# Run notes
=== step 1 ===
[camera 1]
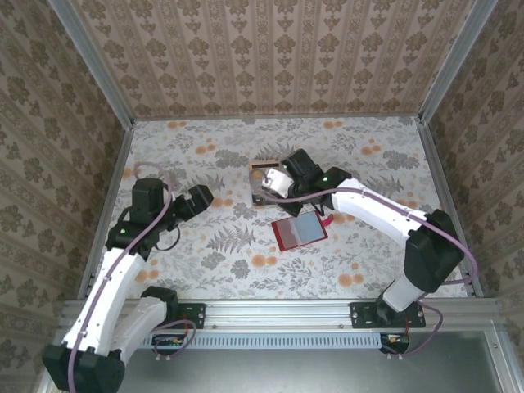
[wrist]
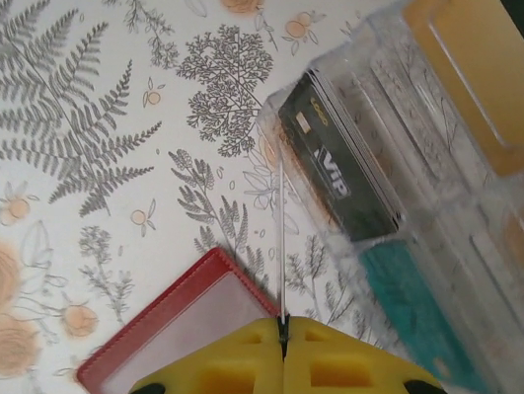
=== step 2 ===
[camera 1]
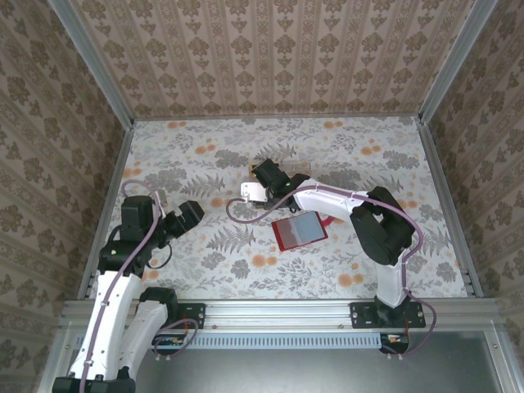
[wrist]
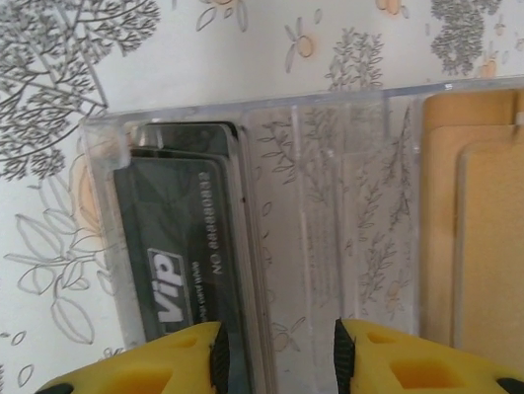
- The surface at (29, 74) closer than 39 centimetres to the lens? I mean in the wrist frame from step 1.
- Yes
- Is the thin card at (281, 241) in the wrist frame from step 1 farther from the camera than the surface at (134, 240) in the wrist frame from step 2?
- Yes
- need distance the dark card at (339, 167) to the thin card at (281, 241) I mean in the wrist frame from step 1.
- 6.0 centimetres
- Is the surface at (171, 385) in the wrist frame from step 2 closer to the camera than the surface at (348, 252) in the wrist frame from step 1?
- Yes
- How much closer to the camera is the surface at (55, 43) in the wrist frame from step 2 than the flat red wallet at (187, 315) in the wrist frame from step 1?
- 10.3 centimetres
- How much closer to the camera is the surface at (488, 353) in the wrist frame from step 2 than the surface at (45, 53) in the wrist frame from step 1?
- 13.0 centimetres
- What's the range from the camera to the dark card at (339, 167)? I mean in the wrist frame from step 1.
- 20.2 centimetres
